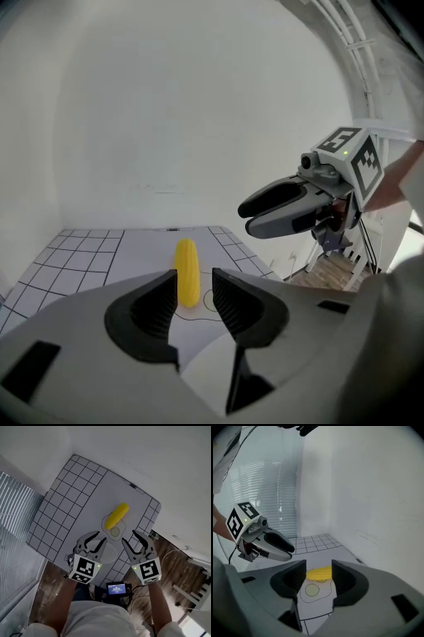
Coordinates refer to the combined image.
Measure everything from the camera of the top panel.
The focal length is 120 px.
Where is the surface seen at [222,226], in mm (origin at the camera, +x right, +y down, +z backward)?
(42, 58, -503)

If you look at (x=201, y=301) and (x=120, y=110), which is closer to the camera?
(x=201, y=301)

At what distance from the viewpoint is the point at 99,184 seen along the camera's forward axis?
27.5 cm

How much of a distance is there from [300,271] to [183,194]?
1.65 m

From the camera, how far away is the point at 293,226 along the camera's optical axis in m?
0.12

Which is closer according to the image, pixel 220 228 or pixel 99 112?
pixel 99 112

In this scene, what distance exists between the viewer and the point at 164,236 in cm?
36.6

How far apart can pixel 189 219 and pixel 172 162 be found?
0.20m

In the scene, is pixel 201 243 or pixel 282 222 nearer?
pixel 282 222

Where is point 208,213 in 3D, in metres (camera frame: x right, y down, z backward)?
(-0.013, 0.005, -0.460)

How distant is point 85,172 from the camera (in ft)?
0.80

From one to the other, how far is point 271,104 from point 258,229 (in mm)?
578

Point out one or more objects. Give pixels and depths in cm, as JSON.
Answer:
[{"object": "plain white wall", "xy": [176, 124], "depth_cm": 31.2}]

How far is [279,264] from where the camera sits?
87.2 cm

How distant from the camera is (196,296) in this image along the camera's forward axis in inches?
7.11

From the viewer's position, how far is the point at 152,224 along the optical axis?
38.8cm

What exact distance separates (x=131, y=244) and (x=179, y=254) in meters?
0.16

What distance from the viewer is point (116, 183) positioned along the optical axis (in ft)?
0.98
